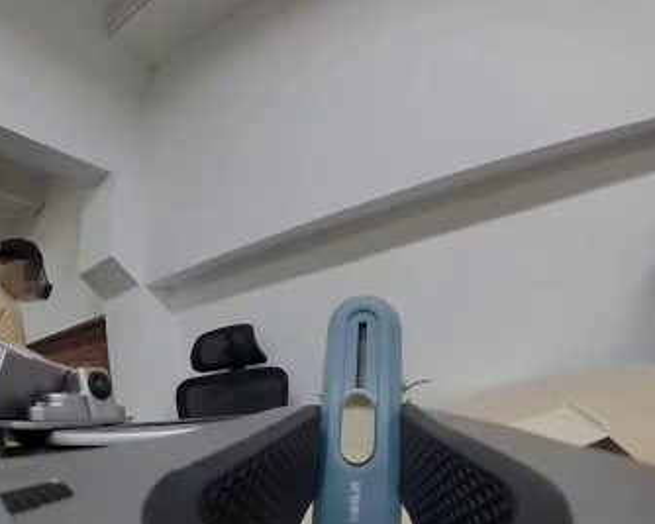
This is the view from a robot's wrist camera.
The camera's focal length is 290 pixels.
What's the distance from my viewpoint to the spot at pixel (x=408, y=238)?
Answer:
Around 1.095 m
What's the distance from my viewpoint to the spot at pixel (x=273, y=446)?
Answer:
Around 0.082 m
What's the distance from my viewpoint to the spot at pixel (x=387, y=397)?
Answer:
Around 0.101 m
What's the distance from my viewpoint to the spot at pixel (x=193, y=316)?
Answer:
Around 1.482 m
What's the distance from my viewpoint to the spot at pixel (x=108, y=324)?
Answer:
Around 1.539 m
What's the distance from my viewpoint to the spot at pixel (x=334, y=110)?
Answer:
Around 1.141 m
